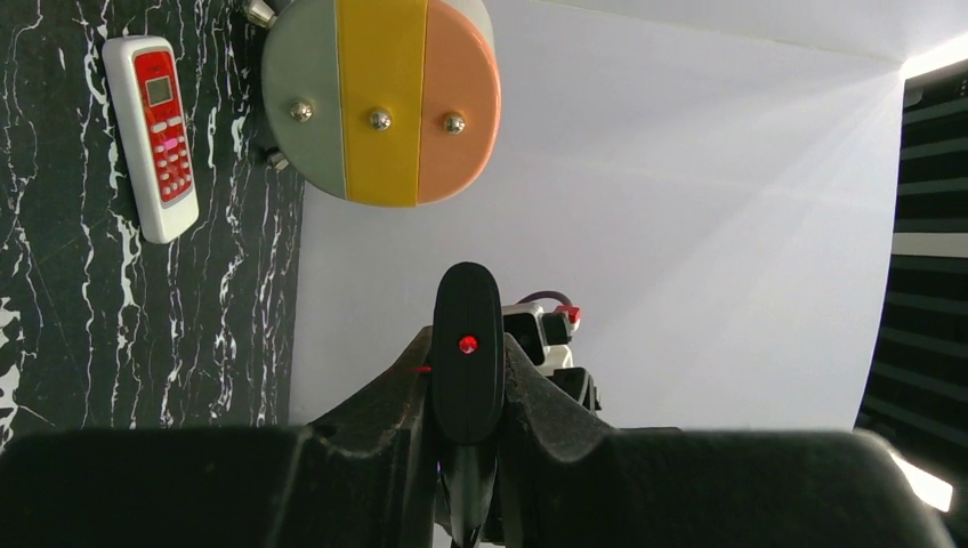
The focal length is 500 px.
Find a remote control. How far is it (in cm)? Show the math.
Position in the image: (139, 59)
Edges: (133, 36), (177, 236)
Size in pixels = sqrt((177 - 133)^2 + (236 - 36)^2) = 205 px
Actual size ≈ 13.2 cm
Distance from the camera = focal length * actual size / size in pixels = 500 * 13.2 / 205 = 32.2 cm
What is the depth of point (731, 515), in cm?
3.1
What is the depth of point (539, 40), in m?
0.79
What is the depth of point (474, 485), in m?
0.10
